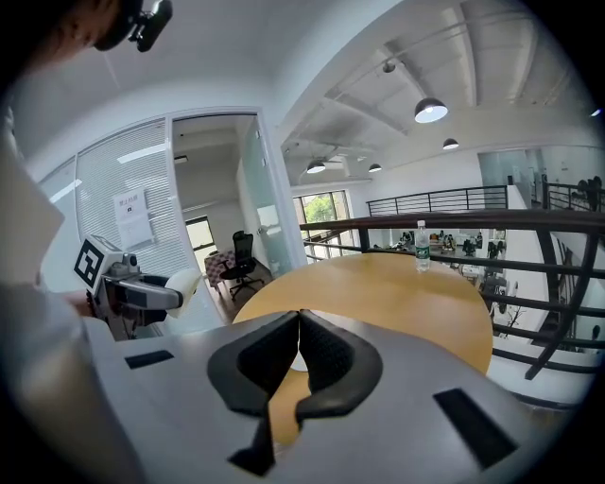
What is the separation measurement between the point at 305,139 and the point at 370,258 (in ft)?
14.235

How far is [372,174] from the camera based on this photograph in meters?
5.805

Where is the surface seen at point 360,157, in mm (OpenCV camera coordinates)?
(1983, -2741, 4231)

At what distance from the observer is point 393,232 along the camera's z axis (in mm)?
5119

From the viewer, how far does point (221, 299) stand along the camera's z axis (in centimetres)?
230.5

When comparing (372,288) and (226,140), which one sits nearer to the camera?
(372,288)

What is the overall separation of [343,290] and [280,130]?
70.45 inches

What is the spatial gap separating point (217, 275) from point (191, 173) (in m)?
2.837

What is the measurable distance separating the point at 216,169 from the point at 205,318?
149.04 inches

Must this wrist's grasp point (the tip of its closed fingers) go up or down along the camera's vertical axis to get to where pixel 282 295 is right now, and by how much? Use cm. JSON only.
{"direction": "down", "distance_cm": 23.5}

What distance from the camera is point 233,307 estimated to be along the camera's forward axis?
1981mm

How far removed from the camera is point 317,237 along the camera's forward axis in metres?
5.121

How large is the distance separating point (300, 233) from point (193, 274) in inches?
53.96

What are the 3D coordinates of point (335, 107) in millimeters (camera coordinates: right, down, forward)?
(821, -3247, 2731)

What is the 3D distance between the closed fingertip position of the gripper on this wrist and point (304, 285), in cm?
65.9

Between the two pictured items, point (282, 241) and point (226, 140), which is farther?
point (226, 140)

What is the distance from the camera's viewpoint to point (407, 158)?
14.239ft

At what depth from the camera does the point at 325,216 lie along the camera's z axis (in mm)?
5765

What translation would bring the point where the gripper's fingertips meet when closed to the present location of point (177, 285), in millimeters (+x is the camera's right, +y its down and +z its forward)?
(-166, 13, 48)

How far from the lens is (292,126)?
1.410 meters

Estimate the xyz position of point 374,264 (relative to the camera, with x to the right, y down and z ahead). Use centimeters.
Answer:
(41.7, 14.7, 75.5)

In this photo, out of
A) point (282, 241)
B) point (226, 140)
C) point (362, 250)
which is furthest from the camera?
point (226, 140)

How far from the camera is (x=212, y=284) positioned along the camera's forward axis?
2.394 m

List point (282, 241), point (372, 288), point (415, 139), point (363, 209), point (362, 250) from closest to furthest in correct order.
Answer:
point (372, 288) < point (362, 250) < point (282, 241) < point (415, 139) < point (363, 209)

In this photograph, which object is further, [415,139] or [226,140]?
[415,139]

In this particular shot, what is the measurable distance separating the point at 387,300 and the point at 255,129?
1926 millimetres

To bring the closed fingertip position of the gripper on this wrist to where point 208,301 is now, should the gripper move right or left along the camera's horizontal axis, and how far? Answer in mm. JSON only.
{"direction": "left", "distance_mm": 841}
